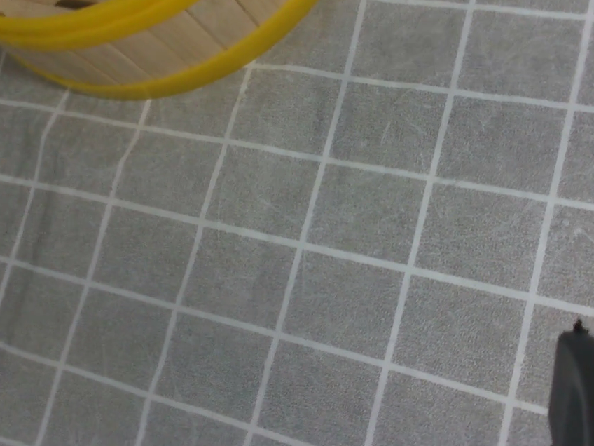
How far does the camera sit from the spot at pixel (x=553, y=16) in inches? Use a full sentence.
The distance between the camera and the spot at pixel (x=553, y=16) comes out to 10.2 in.
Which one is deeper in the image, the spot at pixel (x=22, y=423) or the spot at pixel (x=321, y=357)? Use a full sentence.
Between the spot at pixel (x=22, y=423) and the spot at pixel (x=321, y=357), the one that lies farther from the camera is the spot at pixel (x=22, y=423).
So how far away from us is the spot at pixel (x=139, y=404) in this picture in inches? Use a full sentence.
The image puts the spot at pixel (x=139, y=404) at a depth of 11.2 in.
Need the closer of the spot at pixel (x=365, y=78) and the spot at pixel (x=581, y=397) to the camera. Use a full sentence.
Between the spot at pixel (x=365, y=78) and the spot at pixel (x=581, y=397), the one that comes first in depth is the spot at pixel (x=581, y=397).
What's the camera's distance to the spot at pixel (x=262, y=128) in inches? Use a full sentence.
The spot at pixel (x=262, y=128) has a depth from the camera of 11.5 in.
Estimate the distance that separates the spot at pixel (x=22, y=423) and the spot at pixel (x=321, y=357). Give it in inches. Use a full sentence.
Measured point to point, the spot at pixel (x=22, y=423) and the spot at pixel (x=321, y=357) are 5.7 in apart.
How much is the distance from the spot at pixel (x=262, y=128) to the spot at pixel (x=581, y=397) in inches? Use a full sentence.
The 3D distance between the spot at pixel (x=262, y=128) and the spot at pixel (x=581, y=397) comes to 8.9 in.
